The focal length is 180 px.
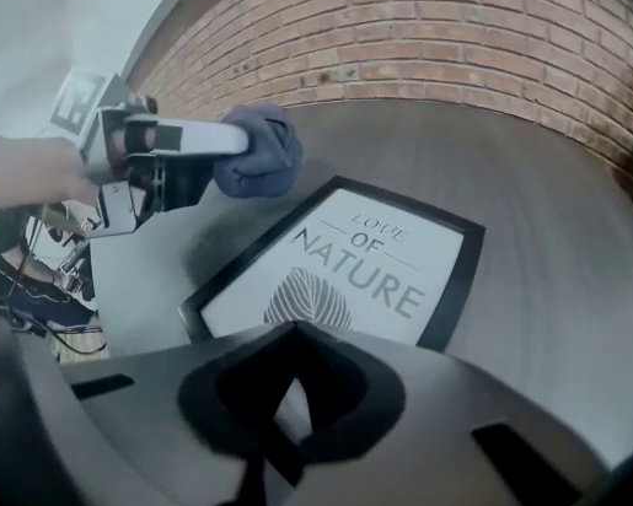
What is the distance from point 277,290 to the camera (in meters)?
0.13

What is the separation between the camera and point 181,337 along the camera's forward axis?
123mm

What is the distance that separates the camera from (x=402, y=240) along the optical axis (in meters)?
0.14

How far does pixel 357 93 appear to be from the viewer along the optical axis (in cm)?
48.3

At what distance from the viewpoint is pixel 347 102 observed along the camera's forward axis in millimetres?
496

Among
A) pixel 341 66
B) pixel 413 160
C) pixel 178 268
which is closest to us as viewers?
pixel 178 268

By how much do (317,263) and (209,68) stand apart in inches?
43.26

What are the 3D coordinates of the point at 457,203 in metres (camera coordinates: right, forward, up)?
(0.143, 0.161, 0.046)

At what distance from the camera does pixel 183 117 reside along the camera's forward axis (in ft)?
2.89

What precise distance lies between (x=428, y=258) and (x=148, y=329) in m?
0.24

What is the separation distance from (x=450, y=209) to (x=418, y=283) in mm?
95

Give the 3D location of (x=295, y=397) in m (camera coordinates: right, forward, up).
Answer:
(-0.012, 0.111, -0.098)

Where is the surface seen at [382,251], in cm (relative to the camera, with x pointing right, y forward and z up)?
(5.0, 13.7, 0.1)

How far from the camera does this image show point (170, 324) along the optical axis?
130mm

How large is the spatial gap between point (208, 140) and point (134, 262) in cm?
20.9

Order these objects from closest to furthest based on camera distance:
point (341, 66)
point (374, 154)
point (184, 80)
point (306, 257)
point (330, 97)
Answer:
point (306, 257) < point (374, 154) < point (341, 66) < point (330, 97) < point (184, 80)

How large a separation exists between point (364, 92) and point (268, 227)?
0.60 meters

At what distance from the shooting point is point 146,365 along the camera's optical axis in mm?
47

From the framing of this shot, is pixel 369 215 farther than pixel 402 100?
No

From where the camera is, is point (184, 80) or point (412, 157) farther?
point (184, 80)

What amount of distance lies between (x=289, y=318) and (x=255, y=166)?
0.436 feet

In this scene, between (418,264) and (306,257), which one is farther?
(306,257)

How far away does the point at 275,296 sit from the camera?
12.9 cm
